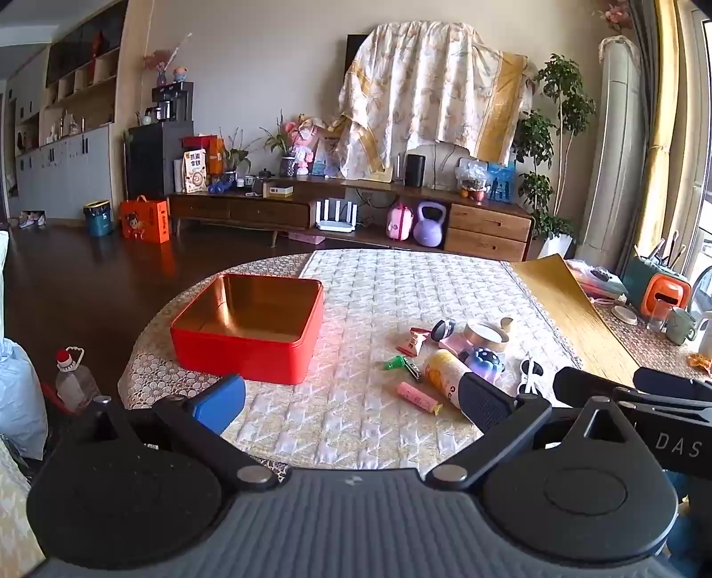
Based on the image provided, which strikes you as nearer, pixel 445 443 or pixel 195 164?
pixel 445 443

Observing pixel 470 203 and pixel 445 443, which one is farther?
pixel 470 203

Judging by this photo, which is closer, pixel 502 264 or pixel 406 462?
pixel 406 462

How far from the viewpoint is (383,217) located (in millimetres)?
2219

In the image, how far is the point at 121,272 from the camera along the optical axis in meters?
1.744

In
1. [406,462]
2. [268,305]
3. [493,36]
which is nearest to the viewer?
[406,462]

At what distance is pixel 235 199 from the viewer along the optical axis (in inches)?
81.19

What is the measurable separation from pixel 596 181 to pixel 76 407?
8.653 ft

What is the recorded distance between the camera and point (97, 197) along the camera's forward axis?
2.311 metres

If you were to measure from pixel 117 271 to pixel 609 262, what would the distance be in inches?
121.03

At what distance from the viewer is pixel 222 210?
2.120 metres

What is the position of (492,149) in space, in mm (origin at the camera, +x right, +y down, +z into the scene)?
(862, -903, 1779)

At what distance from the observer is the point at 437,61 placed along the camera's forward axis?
1.633 meters

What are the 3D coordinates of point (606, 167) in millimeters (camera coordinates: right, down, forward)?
(1496, -762, 1430)

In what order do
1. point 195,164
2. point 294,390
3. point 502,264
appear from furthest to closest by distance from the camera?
point 195,164, point 502,264, point 294,390

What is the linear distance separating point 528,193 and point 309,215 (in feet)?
4.600

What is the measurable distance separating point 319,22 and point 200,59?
3.324ft

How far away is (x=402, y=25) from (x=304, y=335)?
2160mm

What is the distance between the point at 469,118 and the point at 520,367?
5.827ft

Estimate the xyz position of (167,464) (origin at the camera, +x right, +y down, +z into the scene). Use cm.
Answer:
(-3.9, 3.6, 5.6)

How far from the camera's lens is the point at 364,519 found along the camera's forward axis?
4.8 centimetres

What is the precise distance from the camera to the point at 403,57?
167.0 centimetres

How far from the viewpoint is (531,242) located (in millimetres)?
1785
